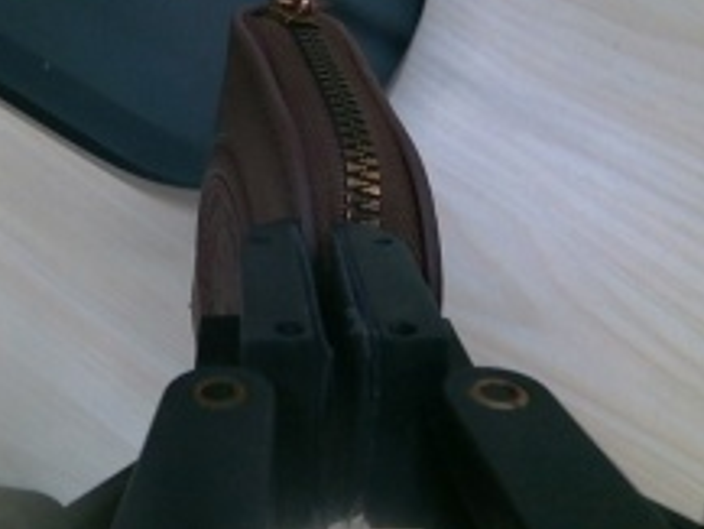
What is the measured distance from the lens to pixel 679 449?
0.280m

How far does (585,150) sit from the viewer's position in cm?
27.1

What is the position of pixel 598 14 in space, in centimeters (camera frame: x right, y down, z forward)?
(8.8, -9.1, 26.7)

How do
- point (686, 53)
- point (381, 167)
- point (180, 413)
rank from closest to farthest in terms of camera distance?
point (180, 413), point (381, 167), point (686, 53)

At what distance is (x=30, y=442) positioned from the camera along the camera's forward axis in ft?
0.925

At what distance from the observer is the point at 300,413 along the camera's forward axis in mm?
80

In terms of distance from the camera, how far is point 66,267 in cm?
27.6

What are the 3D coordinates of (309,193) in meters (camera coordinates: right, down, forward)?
(-0.008, -0.013, 0.127)

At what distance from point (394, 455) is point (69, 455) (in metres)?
0.240

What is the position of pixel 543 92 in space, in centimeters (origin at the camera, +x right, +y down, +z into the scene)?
(6.9, -6.4, 26.9)

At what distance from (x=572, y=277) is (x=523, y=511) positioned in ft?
0.741

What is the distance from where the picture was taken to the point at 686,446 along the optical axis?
0.918 ft

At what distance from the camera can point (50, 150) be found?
0.892 ft

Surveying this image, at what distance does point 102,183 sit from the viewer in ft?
0.895

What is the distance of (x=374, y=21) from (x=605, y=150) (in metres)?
0.097

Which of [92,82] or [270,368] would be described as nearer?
[270,368]

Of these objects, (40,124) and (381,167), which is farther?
(40,124)

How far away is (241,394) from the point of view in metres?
0.072

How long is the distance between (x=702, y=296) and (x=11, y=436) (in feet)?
0.902

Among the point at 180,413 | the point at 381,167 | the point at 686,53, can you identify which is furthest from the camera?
the point at 686,53

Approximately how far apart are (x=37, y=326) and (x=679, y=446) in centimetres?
25.2

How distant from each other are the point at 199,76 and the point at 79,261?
0.089 meters

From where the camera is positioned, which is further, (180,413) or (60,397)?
(60,397)
